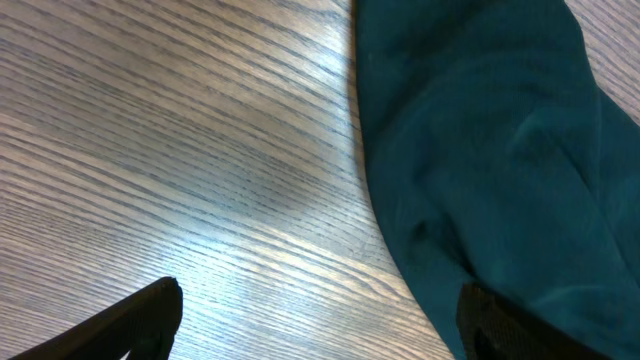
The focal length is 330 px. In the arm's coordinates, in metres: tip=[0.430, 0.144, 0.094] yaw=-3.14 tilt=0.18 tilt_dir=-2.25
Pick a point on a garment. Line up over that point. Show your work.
Garment: pixel (503, 143)
Where the gripper would land: (300, 185)
Offset right in the image ≈ 0.119 m
Offset up in the image ≈ 0.024 m
Image right, in the arm's axes = (cos(yaw), sin(yaw)) = (cos(-3.14), sin(-3.14)) = (-1.000, -0.002)
Image up, in the arm's axes = (-sin(yaw), cos(yaw)) = (0.002, -1.000)
Move = offset right × image right + offset up × image up = 0.119 × (-1.000, -0.002) + 0.024 × (0.002, -1.000) = (-0.119, -0.024) m
Target = tip + move = (0.430, 0.144) + (-0.119, -0.024) = (0.311, 0.120) m
Length of the move = √((-0.119)² + (-0.024)²) = 0.121 m
Already lined up (within 0.02 m)? 0.121 ≥ 0.02, so no
